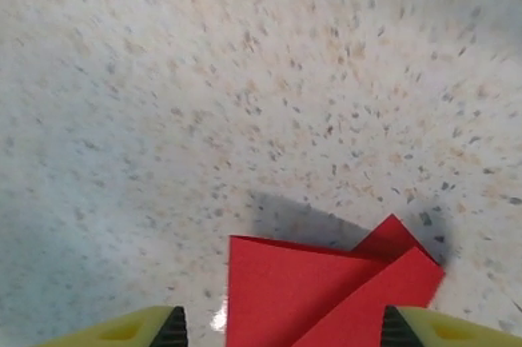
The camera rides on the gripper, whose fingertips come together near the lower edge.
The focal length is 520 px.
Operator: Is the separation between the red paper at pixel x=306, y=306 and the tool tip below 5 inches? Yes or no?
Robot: Yes.
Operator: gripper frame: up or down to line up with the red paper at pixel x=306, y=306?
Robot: Down.
